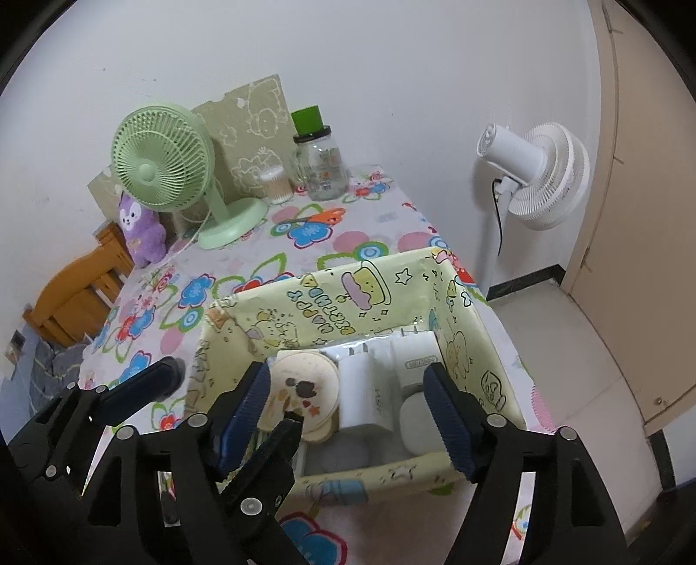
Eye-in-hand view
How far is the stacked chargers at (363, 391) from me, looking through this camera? ~17.8 centimeters
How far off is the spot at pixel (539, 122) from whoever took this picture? ~51.5 centimeters
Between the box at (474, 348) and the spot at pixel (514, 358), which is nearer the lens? the box at (474, 348)
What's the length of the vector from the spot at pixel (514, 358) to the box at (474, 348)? ~11.3 centimeters
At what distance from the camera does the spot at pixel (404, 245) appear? ~36.0 centimeters
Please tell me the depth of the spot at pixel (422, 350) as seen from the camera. ~21.1 centimeters
